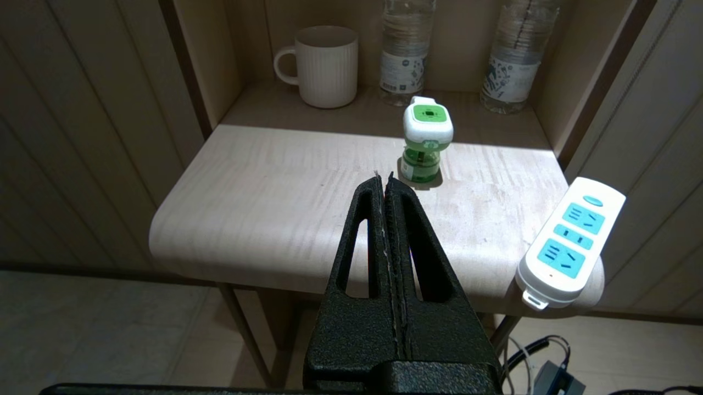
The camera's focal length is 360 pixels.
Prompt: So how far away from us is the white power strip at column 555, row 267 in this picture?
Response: 0.30 metres.

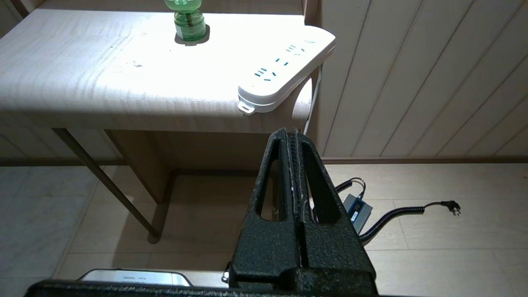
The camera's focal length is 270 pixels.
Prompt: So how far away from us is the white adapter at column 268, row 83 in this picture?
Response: 0.30 metres.

